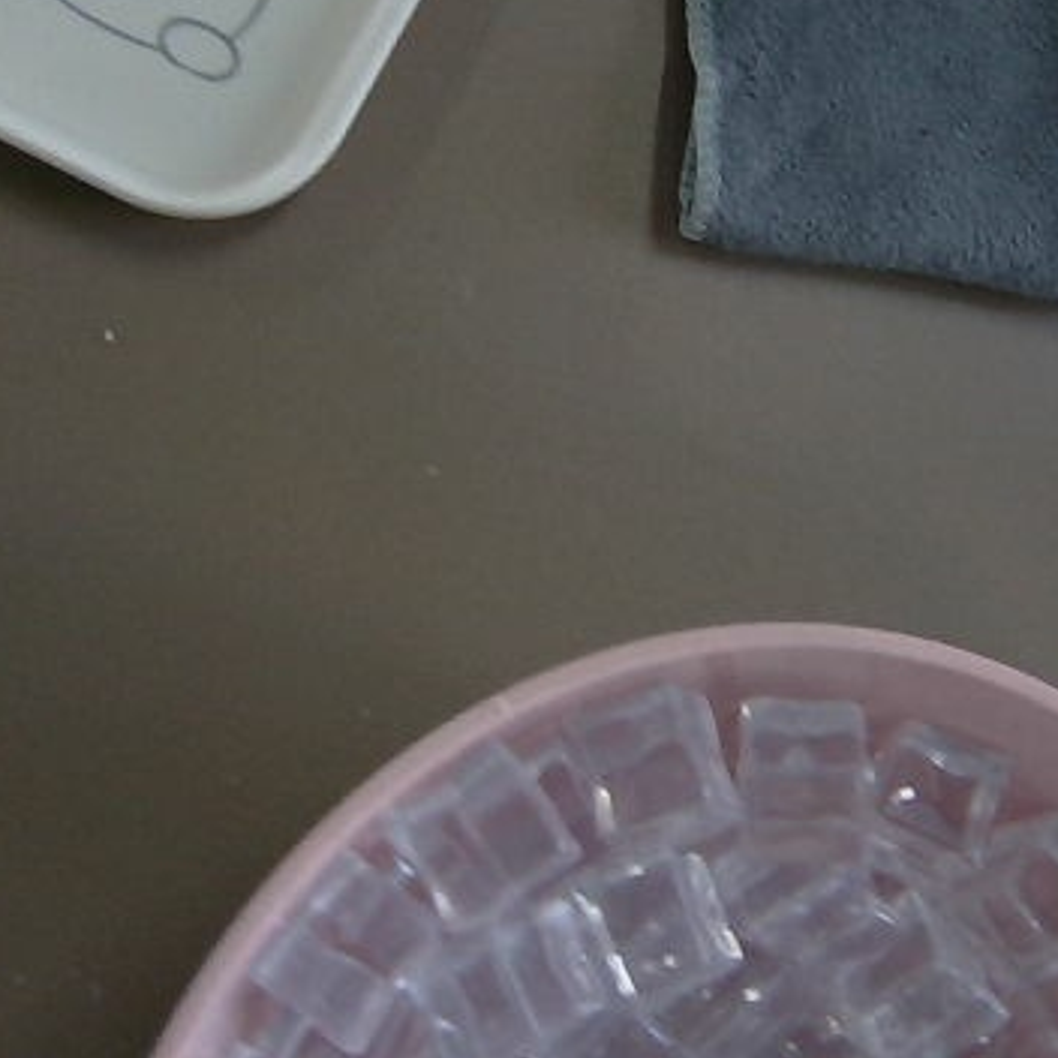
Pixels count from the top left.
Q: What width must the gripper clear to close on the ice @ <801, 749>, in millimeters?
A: Around 23 millimetres.
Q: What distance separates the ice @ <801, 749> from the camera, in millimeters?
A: Around 236 millimetres.
